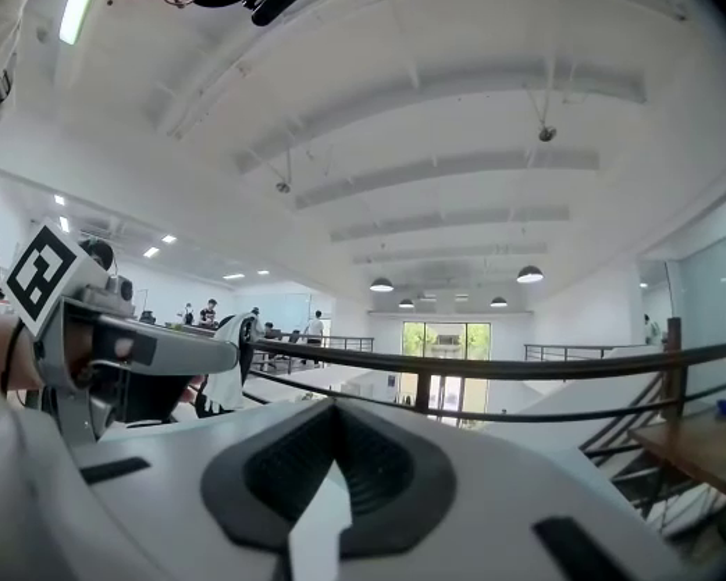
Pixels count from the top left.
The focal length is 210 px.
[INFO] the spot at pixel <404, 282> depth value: 615 cm.
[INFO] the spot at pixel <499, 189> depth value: 335 cm.
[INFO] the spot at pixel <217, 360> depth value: 13 cm.
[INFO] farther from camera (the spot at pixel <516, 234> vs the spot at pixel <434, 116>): The spot at pixel <516, 234>.
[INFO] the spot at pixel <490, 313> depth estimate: 561 cm.
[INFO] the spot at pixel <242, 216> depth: 313 cm.
